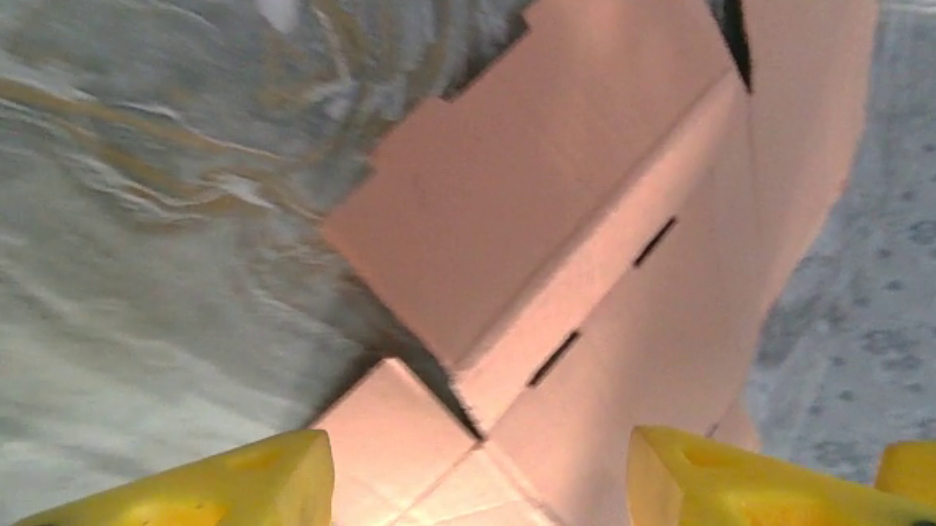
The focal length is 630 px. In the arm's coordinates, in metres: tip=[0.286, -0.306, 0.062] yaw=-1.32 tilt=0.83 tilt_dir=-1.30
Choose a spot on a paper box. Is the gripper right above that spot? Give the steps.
Paper box: pixel (586, 227)
Spot straight below the gripper: (301, 339)
Gap right in the picture ≈ 0.062 m
Gap up in the picture ≈ 0.009 m
Picture right, in the arm's axes = (cos(yaw), sin(yaw)) = (cos(-1.32), sin(-1.32)) = (0.248, -0.969)
Picture up, in the arm's axes = (-sin(yaw), cos(yaw)) = (0.969, 0.248)
Move = gap right × picture right + gap up × picture up = 0.062 × (0.248, -0.969) + 0.009 × (0.969, 0.248) = (0.024, -0.058) m
Target = tip + move = (0.286, -0.306) + (0.024, -0.058) = (0.310, -0.364) m
Length of the move = √(0.024² + (-0.058)²) = 0.063 m
Lined up (within 0.02 m)? 0.063 ≥ 0.02, so no
